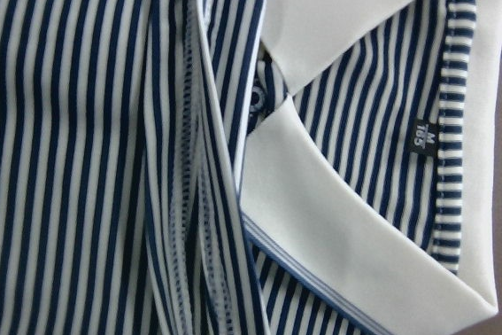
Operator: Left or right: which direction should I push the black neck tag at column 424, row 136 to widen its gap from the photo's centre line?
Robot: Right
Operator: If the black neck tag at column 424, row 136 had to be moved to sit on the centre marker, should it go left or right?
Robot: Left
